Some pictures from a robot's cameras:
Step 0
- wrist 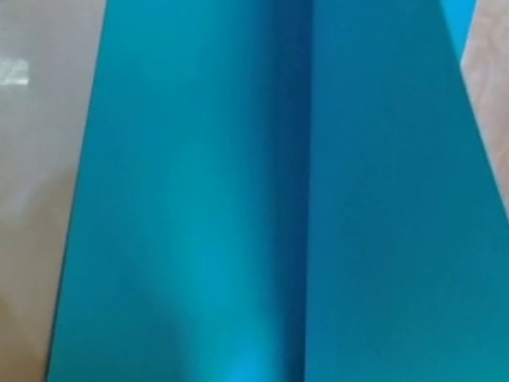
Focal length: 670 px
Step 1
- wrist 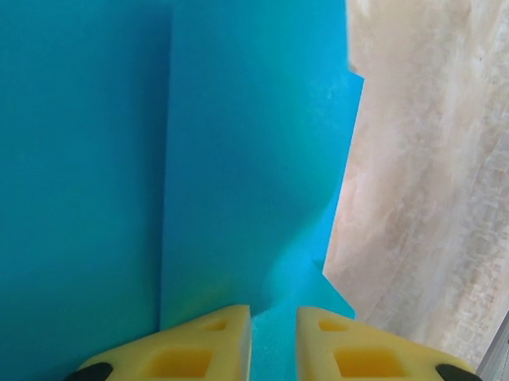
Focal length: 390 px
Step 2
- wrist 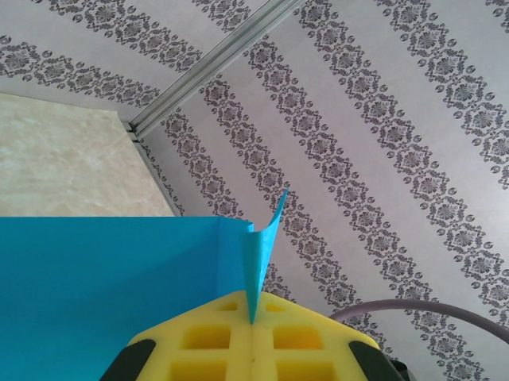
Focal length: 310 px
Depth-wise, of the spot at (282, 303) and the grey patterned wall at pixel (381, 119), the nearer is the spot at (282, 303).
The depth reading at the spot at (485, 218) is 0.580 meters.
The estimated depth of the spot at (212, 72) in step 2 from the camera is 0.725 meters.
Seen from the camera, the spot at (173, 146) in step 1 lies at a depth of 0.070 meters.
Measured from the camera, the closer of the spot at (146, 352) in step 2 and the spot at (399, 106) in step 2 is the spot at (146, 352) in step 2.
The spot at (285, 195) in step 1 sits 0.095 meters from the camera.
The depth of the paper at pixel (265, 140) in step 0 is 0.095 meters.
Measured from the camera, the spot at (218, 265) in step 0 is 0.093 meters away.
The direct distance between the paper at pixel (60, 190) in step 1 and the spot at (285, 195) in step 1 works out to 0.051 meters.
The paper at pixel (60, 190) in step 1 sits 0.058 meters from the camera.
